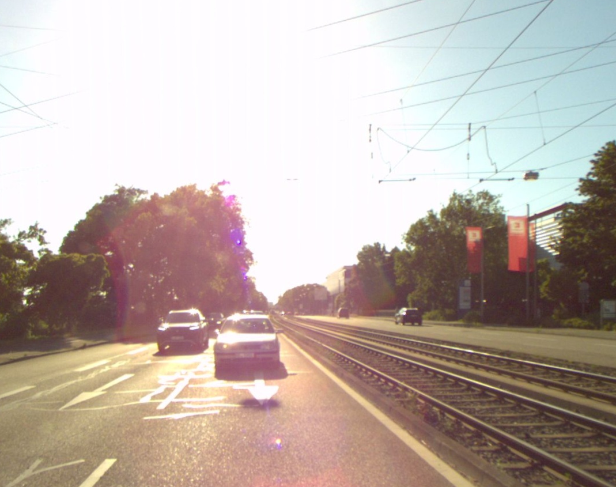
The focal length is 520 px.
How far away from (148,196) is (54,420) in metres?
58.7

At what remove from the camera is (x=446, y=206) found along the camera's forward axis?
6639 centimetres

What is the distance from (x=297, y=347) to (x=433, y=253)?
4248 centimetres

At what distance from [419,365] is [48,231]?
23.0m

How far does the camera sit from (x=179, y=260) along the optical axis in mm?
48980

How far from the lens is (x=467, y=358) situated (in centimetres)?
1779

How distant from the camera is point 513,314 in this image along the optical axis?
54.7m

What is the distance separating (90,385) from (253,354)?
14.9 feet

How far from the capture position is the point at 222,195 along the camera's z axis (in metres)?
73.9

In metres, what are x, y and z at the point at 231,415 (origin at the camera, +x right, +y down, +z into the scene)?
(-1.26, 2.74, 8.01)

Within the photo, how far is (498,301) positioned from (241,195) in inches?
1501

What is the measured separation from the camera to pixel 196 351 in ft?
67.6

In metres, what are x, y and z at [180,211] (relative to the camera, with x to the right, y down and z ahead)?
(-13.38, -3.11, 53.52)

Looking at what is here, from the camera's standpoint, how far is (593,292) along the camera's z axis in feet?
135

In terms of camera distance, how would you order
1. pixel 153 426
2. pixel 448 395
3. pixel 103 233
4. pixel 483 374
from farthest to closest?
pixel 103 233 → pixel 483 374 → pixel 448 395 → pixel 153 426

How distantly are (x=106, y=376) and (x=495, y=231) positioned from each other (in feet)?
177

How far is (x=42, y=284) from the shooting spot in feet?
94.3

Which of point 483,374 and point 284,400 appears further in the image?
point 483,374

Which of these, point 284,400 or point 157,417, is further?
point 284,400

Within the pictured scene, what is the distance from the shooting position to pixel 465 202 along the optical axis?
219ft

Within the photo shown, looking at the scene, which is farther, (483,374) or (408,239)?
(408,239)

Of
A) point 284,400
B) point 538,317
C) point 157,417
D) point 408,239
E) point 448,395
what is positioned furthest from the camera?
point 408,239

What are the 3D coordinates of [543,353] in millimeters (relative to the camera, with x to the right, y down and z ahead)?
(8045, 3916, 18922)
